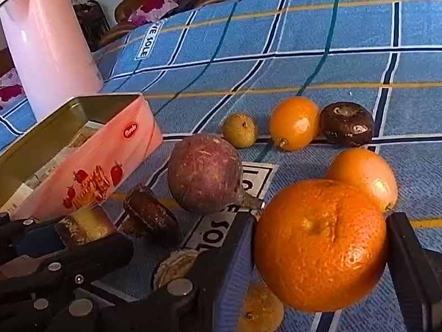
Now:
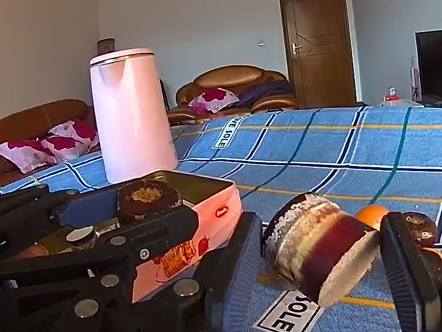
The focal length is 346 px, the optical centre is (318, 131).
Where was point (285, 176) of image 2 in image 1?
[206, 77]
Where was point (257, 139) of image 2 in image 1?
[178, 41]
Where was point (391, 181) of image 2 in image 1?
[321, 67]
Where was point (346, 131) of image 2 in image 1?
[271, 17]
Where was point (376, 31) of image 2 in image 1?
out of view
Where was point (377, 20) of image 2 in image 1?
out of view
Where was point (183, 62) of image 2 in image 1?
out of view
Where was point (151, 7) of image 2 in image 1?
out of view
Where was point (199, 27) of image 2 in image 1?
out of view
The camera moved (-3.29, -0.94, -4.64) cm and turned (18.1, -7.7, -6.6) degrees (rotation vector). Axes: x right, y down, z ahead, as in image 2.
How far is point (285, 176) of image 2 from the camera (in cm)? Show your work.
Match in image 1: (206, 77)
Lens distortion: too large to triangulate
Depth ~ 46.2 cm
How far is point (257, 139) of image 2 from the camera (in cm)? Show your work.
Match in image 1: (178, 41)
Lens distortion: too large to triangulate
Depth ~ 56.7 cm
